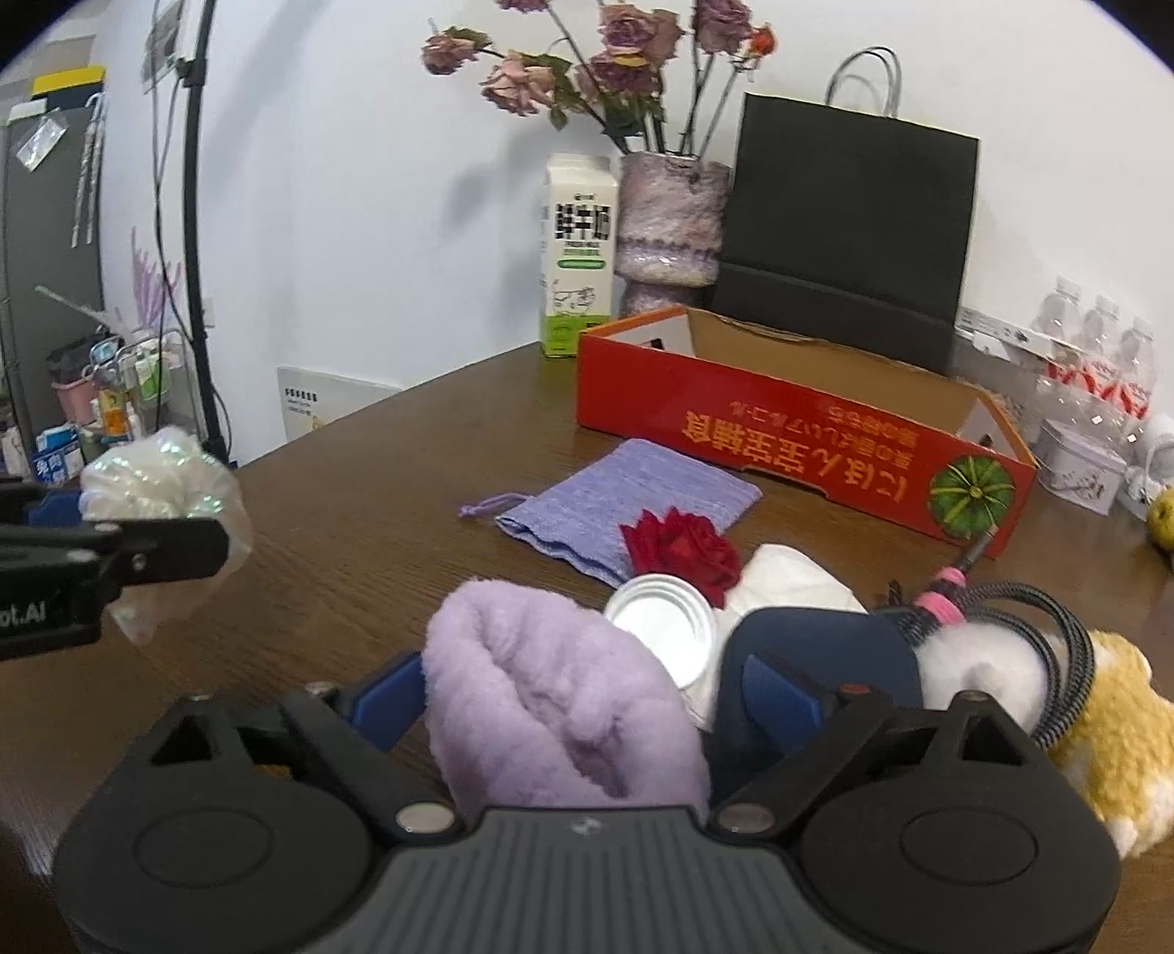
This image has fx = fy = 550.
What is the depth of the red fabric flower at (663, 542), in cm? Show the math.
True size ~ 5.4 cm
Edges: (622, 525), (740, 574)
Apparent size = sqrt((740 - 622)**2 + (574 - 525)**2) = 128 px
Distance = focal length * true size / apparent size = 550 * 5.4 / 128 = 23.2 cm
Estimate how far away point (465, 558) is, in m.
0.26
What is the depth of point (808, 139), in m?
0.41
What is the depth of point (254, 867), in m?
0.04
